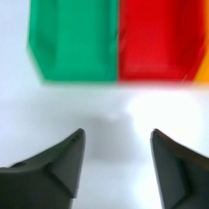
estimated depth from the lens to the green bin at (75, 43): 30.6 cm
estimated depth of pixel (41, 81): 31.4 cm
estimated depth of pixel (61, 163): 8.9 cm
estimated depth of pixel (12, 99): 31.9 cm
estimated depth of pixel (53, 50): 29.1 cm
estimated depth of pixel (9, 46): 32.2 cm
